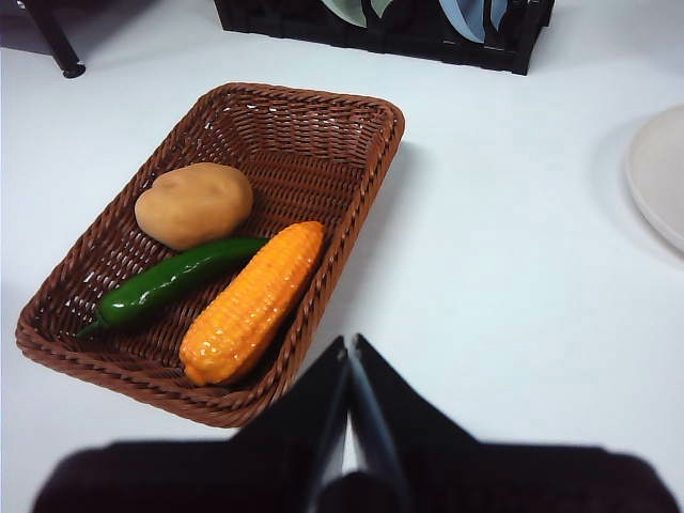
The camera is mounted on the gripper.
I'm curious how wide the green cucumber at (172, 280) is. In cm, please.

~2.7 cm

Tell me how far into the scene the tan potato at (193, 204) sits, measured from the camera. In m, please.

~0.358 m

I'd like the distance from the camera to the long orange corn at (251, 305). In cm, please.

~31.3 cm

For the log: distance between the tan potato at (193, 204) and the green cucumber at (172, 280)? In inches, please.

~2.3 in

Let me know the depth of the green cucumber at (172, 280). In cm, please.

~35.0 cm

